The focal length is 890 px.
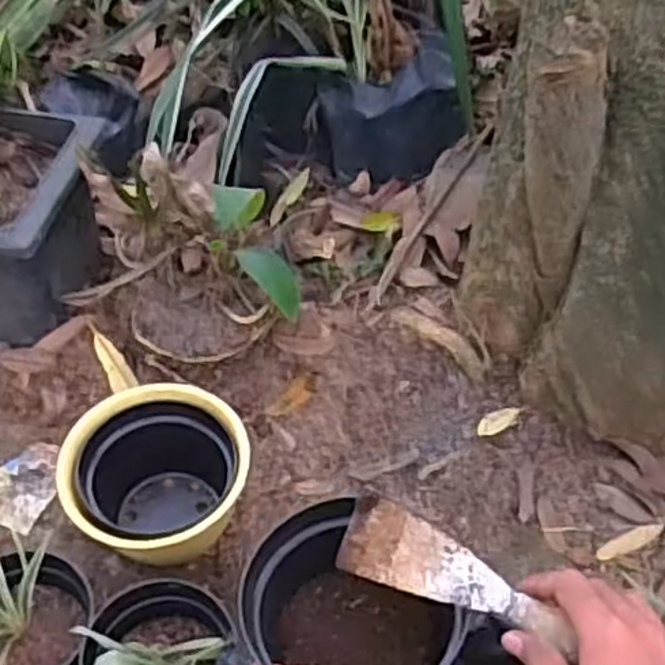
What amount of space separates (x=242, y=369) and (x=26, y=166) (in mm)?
366

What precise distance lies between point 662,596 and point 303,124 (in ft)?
2.466

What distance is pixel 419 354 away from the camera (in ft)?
3.390

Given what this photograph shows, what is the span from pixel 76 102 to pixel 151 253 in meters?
0.477

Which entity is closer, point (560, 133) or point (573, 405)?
point (560, 133)

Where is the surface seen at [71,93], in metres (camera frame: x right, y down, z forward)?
(-0.393, -0.359, 1.352)

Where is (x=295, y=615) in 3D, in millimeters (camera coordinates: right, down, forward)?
(-27, 207, 637)

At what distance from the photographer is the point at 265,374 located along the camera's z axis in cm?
104.6

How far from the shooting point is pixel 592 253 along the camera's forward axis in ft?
2.661

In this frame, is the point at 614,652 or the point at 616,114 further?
the point at 616,114

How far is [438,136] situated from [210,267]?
0.357m

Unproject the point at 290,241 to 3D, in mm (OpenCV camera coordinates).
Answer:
(-56, -120, 1190)

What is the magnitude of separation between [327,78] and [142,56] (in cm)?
38.8

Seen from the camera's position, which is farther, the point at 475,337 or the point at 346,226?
the point at 346,226

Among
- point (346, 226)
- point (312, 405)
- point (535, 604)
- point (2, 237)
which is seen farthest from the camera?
point (346, 226)

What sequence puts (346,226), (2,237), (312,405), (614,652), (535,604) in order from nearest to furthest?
(614,652)
(535,604)
(2,237)
(312,405)
(346,226)

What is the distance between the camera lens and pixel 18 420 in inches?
39.65

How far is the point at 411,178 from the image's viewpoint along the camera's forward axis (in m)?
1.156

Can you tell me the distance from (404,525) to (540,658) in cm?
11.1

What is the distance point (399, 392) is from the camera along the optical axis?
1.010 m

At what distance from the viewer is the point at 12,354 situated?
1084mm

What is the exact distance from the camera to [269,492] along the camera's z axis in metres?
0.912

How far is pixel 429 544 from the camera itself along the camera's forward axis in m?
0.547
